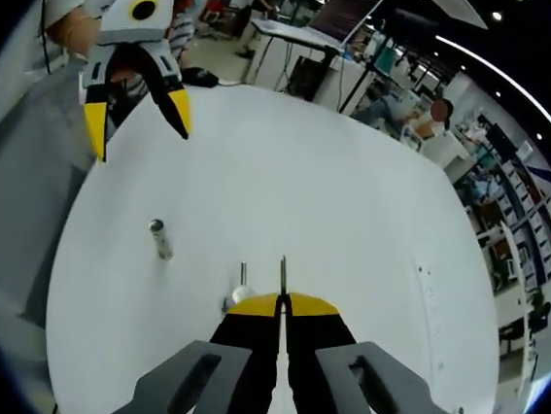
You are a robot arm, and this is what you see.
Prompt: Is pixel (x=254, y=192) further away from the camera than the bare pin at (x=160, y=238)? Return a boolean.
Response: True

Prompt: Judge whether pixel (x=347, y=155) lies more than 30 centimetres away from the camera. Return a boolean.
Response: True

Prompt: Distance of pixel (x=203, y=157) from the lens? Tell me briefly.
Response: Close to 29.0 centimetres.

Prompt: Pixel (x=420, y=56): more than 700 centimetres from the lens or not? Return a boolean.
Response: False

